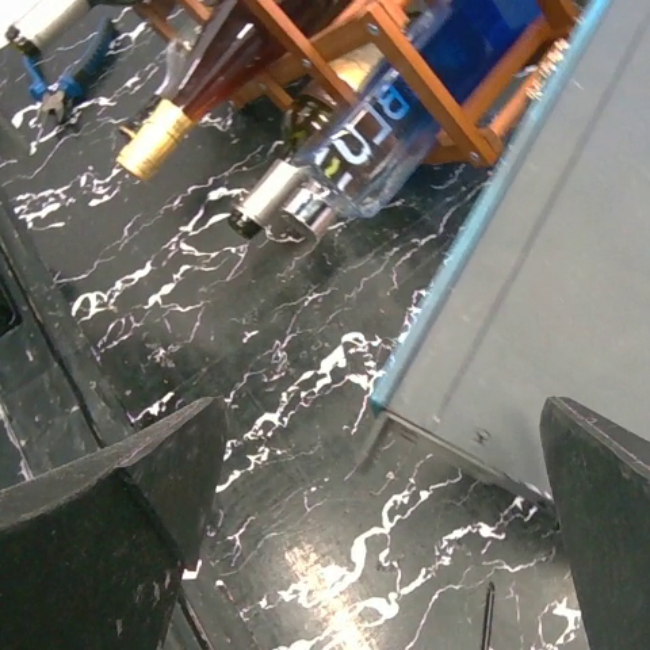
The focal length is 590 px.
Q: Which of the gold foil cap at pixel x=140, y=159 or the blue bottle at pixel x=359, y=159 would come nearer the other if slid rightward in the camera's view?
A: The gold foil cap.
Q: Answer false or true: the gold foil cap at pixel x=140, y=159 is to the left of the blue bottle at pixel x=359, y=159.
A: True.
